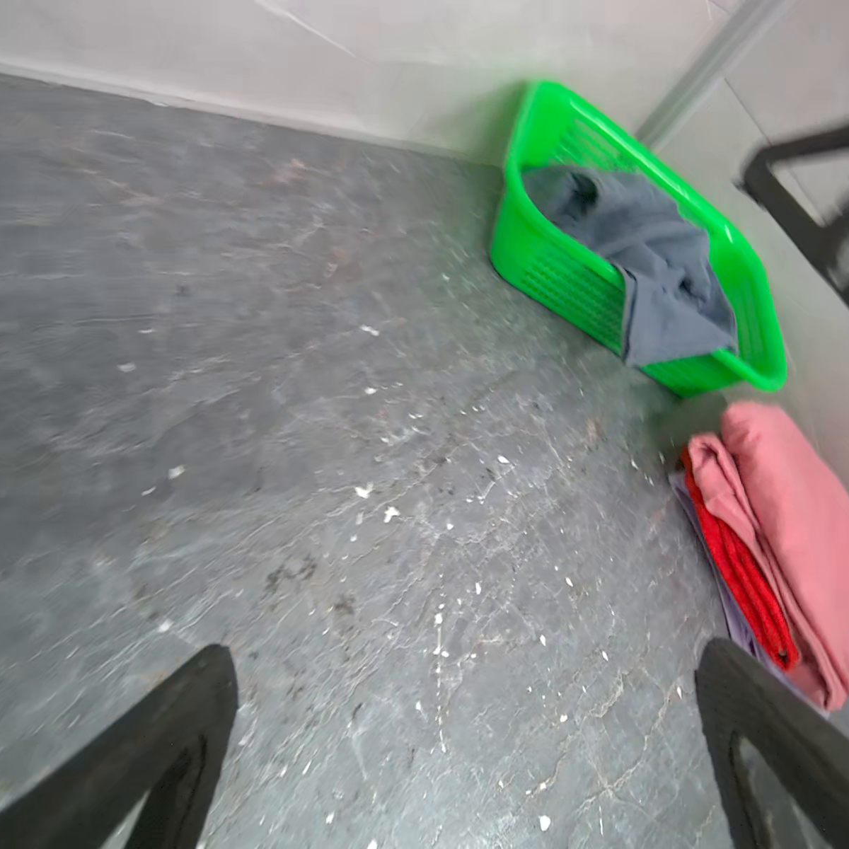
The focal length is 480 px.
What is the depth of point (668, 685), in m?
0.39
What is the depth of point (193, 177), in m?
0.37
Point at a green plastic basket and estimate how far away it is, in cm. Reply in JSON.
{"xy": [542, 260], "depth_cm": 45.0}
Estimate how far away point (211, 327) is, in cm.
32.4
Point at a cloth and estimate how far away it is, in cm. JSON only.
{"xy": [613, 210], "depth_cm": 50.0}
